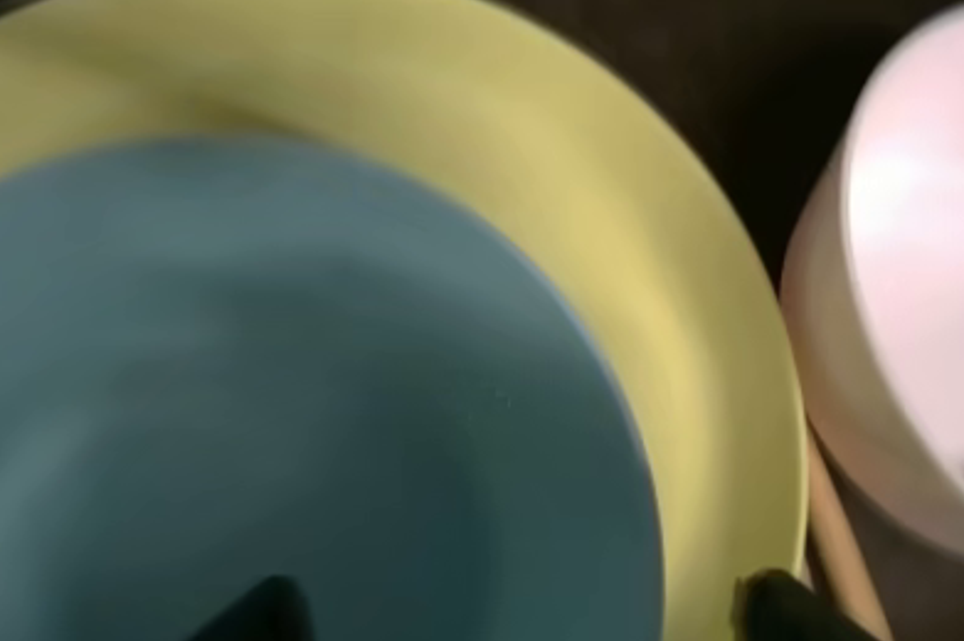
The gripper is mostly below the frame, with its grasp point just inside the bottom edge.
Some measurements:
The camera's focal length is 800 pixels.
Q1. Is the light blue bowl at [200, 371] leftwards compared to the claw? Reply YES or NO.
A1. YES

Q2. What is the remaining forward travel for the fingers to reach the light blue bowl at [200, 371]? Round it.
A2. I'd say 6 centimetres.

